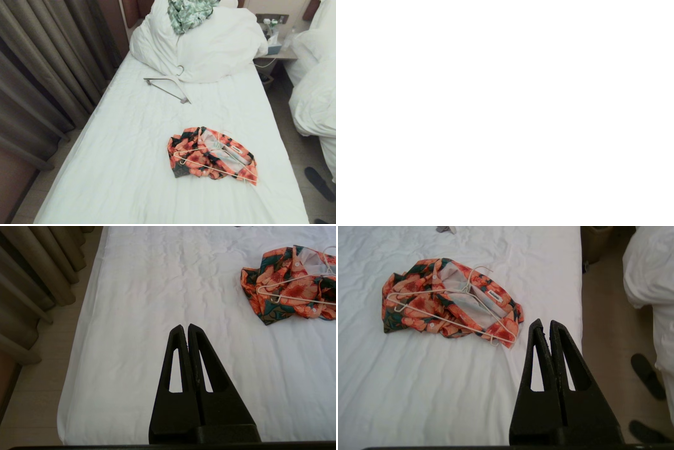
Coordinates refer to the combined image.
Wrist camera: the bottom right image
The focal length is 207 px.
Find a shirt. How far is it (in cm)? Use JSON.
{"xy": [419, 305], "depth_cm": 58.6}
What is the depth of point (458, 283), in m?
0.628
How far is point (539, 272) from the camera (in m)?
0.742
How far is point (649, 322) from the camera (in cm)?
138.6
